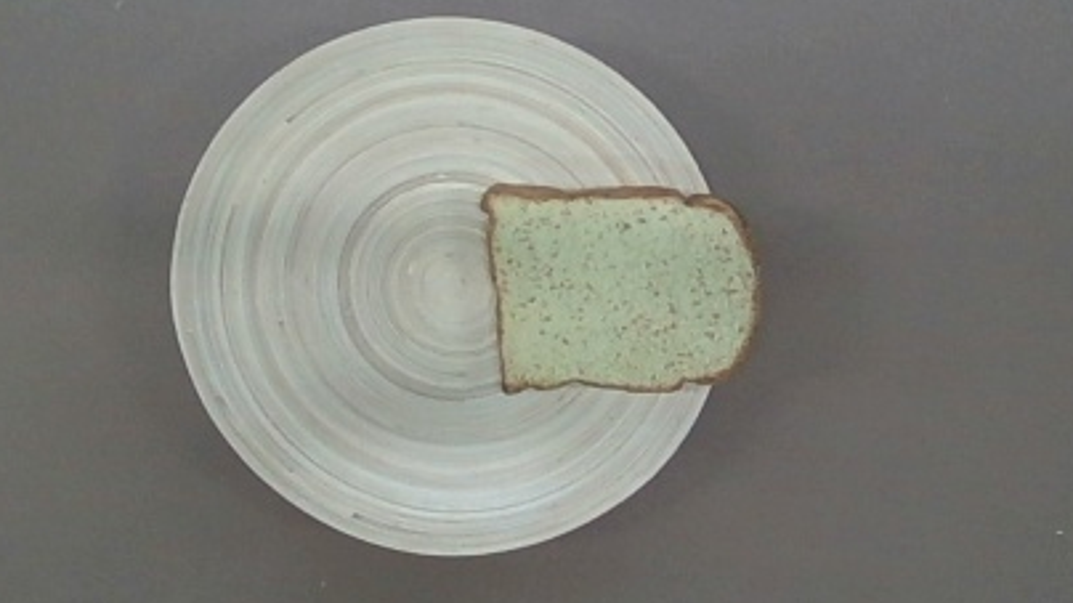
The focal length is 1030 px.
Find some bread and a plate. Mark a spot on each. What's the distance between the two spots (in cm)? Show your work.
Bread: pixel (620, 288), depth ≈ 54.2 cm
Plate: pixel (333, 333), depth ≈ 58.3 cm
Offset in the image plane ≈ 16.0 cm
Depth offset = 58.3 − 54.2 = 4.1 cm
Straight-line distance = √(offset in the image plane² + depth offset²) = √(16.0² + 4.1²) = 16.5 cm
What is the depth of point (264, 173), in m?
0.545
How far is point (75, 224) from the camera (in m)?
0.577
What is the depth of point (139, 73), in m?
0.554
